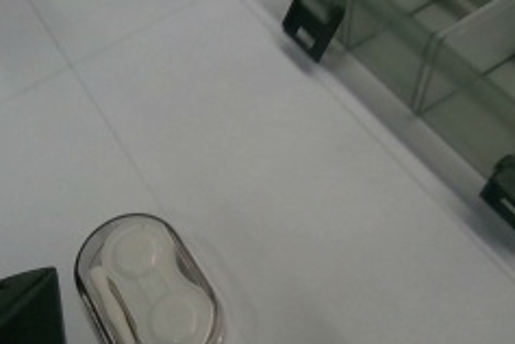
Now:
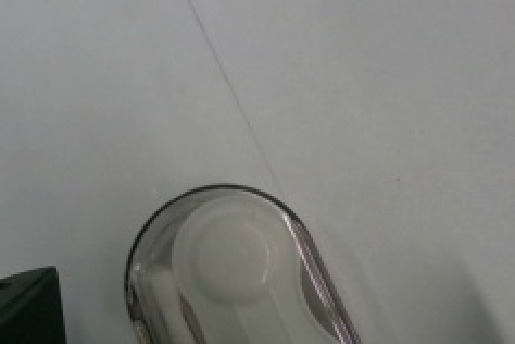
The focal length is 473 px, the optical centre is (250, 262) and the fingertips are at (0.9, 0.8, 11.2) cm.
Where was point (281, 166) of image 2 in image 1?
[169, 206]
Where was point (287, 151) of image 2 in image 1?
[172, 197]
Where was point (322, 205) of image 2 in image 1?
[195, 224]
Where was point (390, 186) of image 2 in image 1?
[233, 207]
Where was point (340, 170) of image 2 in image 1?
[203, 203]
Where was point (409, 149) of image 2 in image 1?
[243, 185]
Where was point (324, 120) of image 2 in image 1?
[193, 177]
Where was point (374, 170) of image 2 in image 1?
[224, 200]
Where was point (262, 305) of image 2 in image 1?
[153, 275]
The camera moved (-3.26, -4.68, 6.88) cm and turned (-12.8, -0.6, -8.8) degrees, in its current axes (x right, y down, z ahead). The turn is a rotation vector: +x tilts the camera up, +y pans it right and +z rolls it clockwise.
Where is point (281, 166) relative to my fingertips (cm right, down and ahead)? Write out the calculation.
Same point in image 1: (169, 206)
Lens distortion: small
Corrected for the turn = (169, 206) rotated by (12.8, 0.6, 8.8) degrees = (188, 82)
Shift in x = 188 − 281 = -93 px
Pixels from centre = 188 − 250 = -62 px
Depth = (focal length × move right − pixels from centre × move ahead) / shift = (473 × (-3.26) − (-62) × 6.88) / (-93) = (-1541.98 − (-426.56)) / (-93) = -1115.42 / (-93) = 12.0 cm
Right of the camera = (x − centre x) × depth / focal length = (281 − 250) × 12.0 / 473 = 0.8 cm
Down from the camera = (y − centre y) × depth / focal length = (166 − 262) × 12.0 / 473 = -2.4 cm
Offset = (right, down, depth) − fingertips = (0.8, -2.4, 12.0) − (0.9, 0.8, 11.2) = (-0.1, -3.2, 0.8) cm
Would closing now pinch that exact spot? no
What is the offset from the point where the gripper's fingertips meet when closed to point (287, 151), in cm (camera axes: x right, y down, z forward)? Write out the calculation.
Same point in image 1: (172, 197)
Lens distortion: small
Corrected for the turn = (172, 197) rotated by (12.8, 0.6, 8.8) degrees = (192, 73)
Shift in x = 192 − 287 = -95 px
Pixels from centre = 192 − 250 = -58 px
Depth = (focal length × move right − pixels from centre × move ahead) / shift = (473 × (-3.26) − (-58) × 6.88) / (-95) = (-1541.98 − (-399.04)) / (-95) = -1142.94 / (-95) = 12.0 cm
Right of the camera = (x − centre x) × depth / focal length = (287 − 250) × 12.0 / 473 = 0.9 cm
Down from the camera = (y − centre y) × depth / focal length = (151 − 262) × 12.0 / 473 = -2.8 cm
Offset = (right, down, depth) − fingertips = (0.9, -2.8, 12.0) − (0.9, 0.8, 11.2) = (0.0, -3.6, 0.8) cm
Would closing now pinch that exact spot? no
